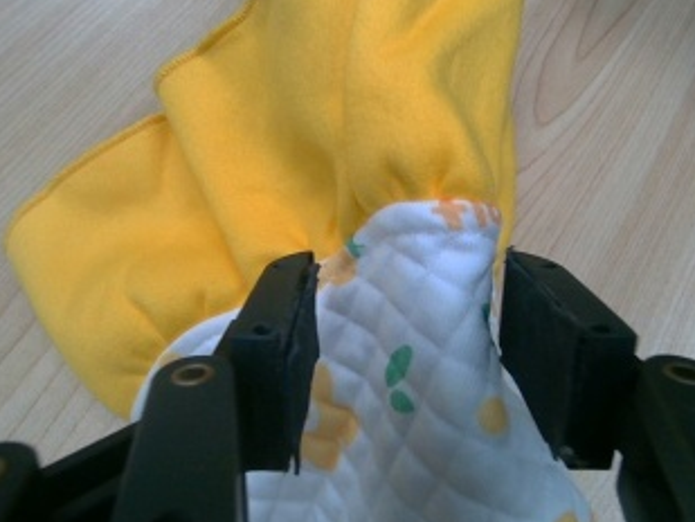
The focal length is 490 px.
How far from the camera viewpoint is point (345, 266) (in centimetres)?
10.2

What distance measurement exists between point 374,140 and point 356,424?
0.198 ft

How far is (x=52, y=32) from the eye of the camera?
20.6cm

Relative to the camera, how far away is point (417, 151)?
102 mm

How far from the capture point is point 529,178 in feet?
0.62

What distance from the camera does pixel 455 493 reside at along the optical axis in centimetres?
7.9

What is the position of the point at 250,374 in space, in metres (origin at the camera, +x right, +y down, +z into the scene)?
(-0.014, 0.017, 0.072)

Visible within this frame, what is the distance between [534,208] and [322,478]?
0.13 m

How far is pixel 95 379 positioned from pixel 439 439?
0.12 metres

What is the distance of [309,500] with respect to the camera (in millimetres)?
120

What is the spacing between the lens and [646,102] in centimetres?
19.9

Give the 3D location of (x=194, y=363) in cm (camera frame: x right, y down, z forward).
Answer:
(-2.2, 1.5, 7.0)

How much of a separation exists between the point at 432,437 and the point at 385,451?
0.039ft

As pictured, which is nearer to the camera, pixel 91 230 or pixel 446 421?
pixel 446 421

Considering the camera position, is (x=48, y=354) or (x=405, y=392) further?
(x=48, y=354)

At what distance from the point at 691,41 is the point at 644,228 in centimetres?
9.4

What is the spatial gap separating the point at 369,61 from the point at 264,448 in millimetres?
83

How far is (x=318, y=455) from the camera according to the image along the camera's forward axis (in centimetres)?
11.6

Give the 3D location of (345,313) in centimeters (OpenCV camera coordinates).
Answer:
(0.0, 1.1, 10.0)

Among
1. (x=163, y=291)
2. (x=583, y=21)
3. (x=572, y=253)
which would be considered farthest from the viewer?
(x=583, y=21)

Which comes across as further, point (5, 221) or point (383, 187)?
point (5, 221)

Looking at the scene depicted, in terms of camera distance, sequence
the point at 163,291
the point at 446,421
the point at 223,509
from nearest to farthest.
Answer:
the point at 223,509 → the point at 446,421 → the point at 163,291

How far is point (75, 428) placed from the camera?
0.16 metres
